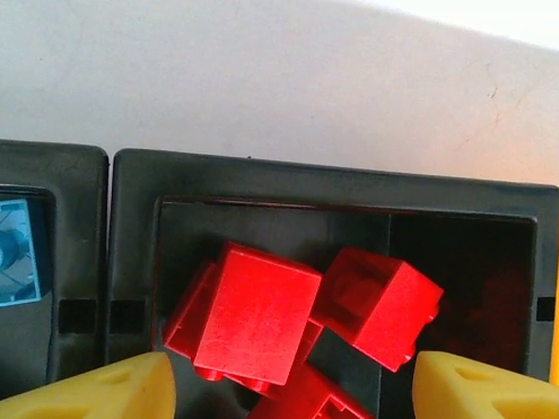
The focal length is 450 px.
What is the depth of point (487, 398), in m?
0.070
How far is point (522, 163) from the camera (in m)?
0.219
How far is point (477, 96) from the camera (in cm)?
21.0
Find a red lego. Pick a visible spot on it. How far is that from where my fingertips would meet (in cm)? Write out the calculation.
Where the fingertips would meet: pixel (292, 375), depth ~ 9.4 cm
Red lego: pixel (376, 300), depth ~ 14.3 cm
Ahead = object depth - fingertip depth = 14.3 - 9.4 = 4.9 cm
Right of the fingertips ~ 2.8 cm
Down from the fingertips ~ -0.6 cm
Total distance = sqrt(ahead**2 + right**2 + down**2) = sqrt(4.9**2 + 2.8**2 + (-0.6)**2) = 5.7 cm
